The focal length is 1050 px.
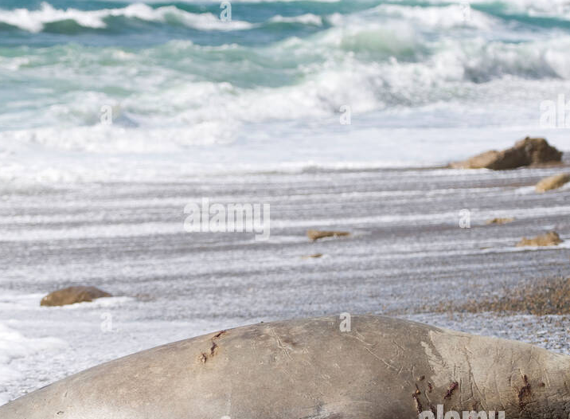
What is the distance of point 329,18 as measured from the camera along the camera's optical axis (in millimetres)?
42547

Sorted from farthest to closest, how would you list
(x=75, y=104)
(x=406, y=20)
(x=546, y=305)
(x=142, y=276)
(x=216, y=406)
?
(x=406, y=20) > (x=75, y=104) > (x=142, y=276) > (x=546, y=305) > (x=216, y=406)

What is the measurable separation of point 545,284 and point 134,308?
314 cm

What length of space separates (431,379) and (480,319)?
7.97 feet

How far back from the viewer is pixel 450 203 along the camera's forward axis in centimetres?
1221

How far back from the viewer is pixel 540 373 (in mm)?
4934

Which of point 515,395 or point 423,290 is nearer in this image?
point 515,395

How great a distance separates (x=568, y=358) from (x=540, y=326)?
1902 mm

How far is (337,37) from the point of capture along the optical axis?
3266 cm

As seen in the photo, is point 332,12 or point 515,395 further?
point 332,12

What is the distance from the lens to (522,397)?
16.0 ft

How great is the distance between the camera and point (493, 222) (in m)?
11.0

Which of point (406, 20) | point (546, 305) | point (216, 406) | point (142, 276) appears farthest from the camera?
point (406, 20)

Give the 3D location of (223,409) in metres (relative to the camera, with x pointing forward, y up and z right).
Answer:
(4.69, -0.90, -0.28)

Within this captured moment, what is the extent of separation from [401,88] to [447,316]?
18489 mm

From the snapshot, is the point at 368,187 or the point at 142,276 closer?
the point at 142,276

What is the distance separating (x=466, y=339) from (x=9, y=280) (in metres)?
5.27

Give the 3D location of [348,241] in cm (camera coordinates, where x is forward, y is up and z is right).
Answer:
(1036, -32, 62)

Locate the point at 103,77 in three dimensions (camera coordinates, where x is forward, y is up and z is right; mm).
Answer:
(24654, 3092, -4251)

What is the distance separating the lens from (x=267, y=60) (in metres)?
28.6

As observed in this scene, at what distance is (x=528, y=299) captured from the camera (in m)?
7.65

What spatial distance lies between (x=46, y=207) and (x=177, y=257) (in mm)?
3420

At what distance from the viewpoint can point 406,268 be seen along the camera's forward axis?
914 centimetres
